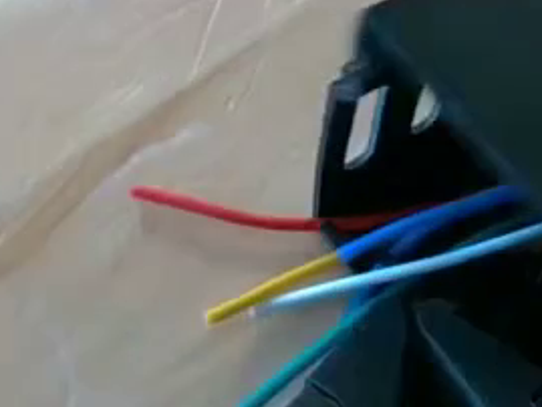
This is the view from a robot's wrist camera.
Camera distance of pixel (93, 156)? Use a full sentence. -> The estimated depth of pixel (93, 156) from the camera is 12.6cm.
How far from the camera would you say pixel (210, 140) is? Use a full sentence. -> The depth of pixel (210, 140) is 12.8cm.
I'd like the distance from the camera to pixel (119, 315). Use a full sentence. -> The depth of pixel (119, 315) is 11.1cm.
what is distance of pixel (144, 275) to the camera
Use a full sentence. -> Measured from the camera, pixel (144, 275) is 11.5cm away.
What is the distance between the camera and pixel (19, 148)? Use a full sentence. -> Pixel (19, 148) is at a depth of 12.7cm.
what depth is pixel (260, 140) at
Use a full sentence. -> The distance from the camera to pixel (260, 140) comes out to 12.7cm.
